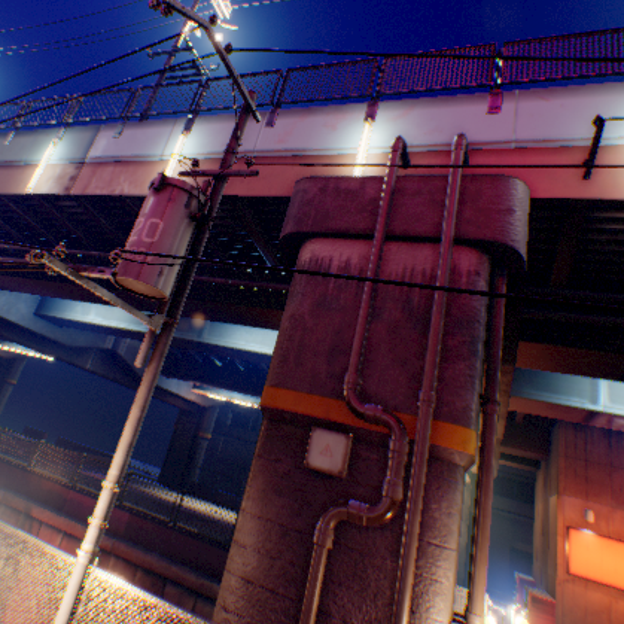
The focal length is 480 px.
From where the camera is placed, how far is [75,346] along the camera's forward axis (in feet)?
87.3

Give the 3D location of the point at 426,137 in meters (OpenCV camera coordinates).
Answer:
(2.34, -3.65, 9.80)

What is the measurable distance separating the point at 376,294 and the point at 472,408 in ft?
7.26

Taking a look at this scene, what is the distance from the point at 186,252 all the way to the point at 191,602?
13640 mm

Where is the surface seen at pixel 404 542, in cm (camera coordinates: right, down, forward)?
(110, 282, 649)

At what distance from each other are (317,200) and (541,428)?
21.6 m

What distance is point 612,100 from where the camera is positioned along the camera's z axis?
8905 millimetres

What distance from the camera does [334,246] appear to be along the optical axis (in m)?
8.65

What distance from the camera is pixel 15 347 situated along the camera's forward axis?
46005mm

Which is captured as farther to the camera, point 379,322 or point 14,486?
point 14,486

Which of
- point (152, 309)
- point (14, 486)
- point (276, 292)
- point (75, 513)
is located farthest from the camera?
point (14, 486)

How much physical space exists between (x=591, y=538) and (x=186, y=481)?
98.0ft

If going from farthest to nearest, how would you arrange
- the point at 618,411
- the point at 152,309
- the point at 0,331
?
the point at 0,331 → the point at 152,309 → the point at 618,411

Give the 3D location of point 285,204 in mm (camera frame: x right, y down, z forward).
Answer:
(-686, -2662, 11405)

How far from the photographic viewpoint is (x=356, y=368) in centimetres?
746

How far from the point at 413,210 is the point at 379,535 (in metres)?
5.02

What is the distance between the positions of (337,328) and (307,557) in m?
3.30

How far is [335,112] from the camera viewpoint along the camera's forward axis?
1079 centimetres

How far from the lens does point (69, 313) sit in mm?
22996

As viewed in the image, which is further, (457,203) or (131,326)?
(131,326)

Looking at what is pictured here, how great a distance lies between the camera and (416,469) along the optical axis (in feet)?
22.1

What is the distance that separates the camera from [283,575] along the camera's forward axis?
23.2 ft
